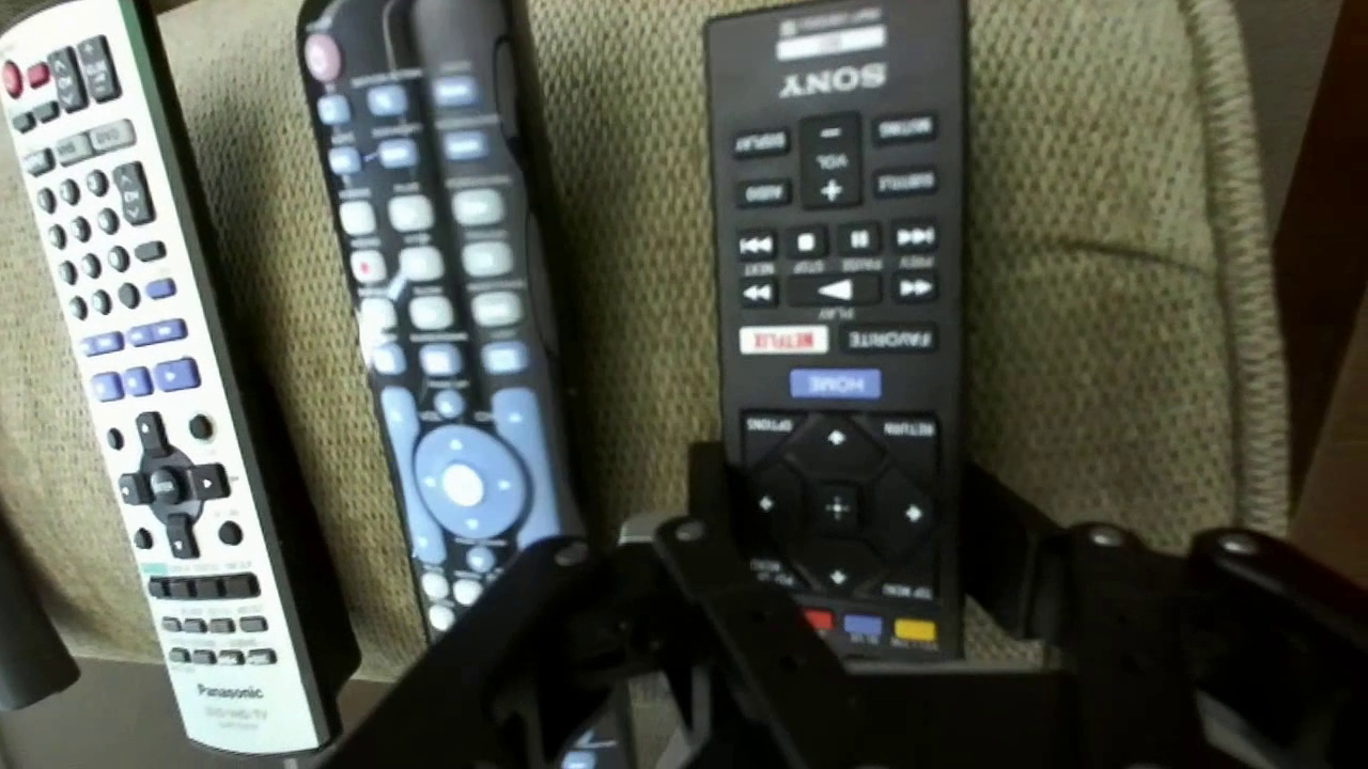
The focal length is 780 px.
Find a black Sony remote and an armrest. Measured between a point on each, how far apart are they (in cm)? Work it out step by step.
Black Sony remote: pixel (834, 213), depth ~ 13.5 cm
Armrest: pixel (1100, 322), depth ~ 14.2 cm
Gap across the image ~ 5.3 cm
Depth gap = 14.2 - 13.5 = 0.7 cm
Distance = sqrt(gap across the image**2 + depth gap**2) = sqrt(5.3**2 + 0.7**2) = 5.3 cm
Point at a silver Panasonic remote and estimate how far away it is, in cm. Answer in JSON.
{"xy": [193, 427], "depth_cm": 19.6}
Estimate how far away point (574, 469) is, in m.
0.161
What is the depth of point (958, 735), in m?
0.085
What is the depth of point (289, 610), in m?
0.202
